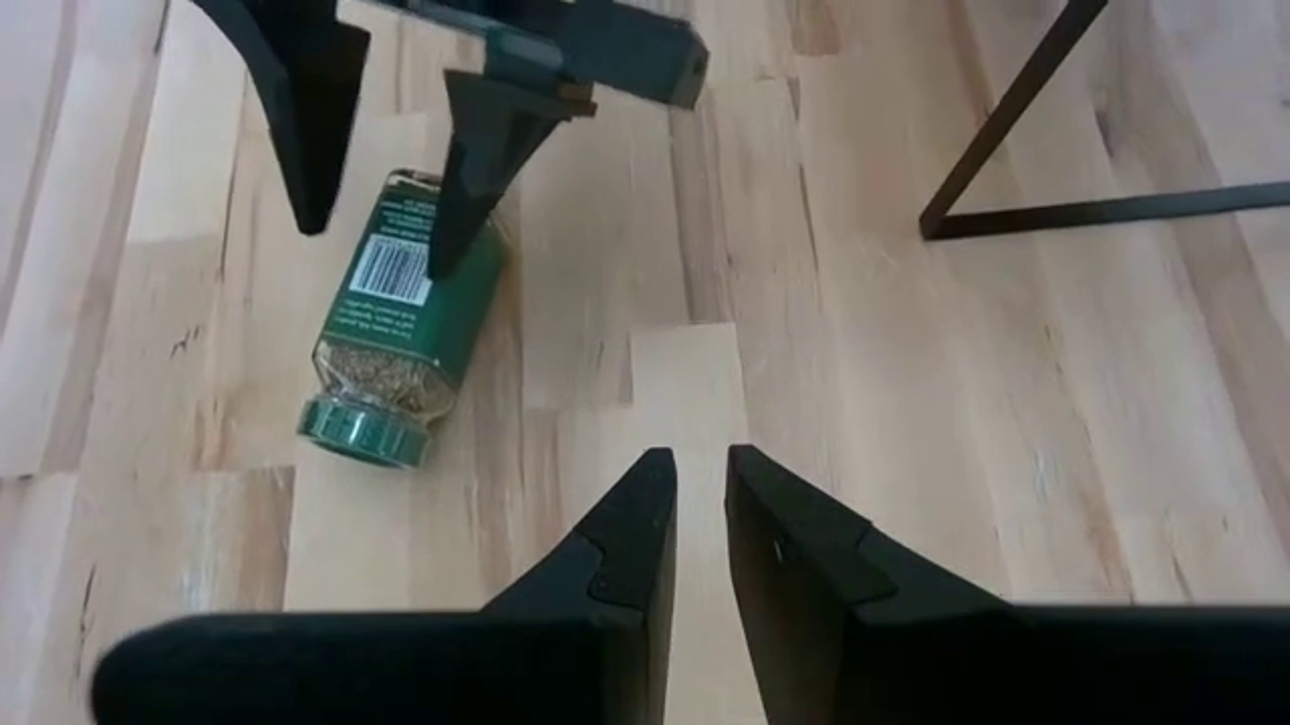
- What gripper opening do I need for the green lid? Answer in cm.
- 1.8 centimeters
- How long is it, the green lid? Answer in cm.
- 4.3 centimeters
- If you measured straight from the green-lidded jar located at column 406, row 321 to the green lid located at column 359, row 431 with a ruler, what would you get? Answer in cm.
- 4.1 centimeters
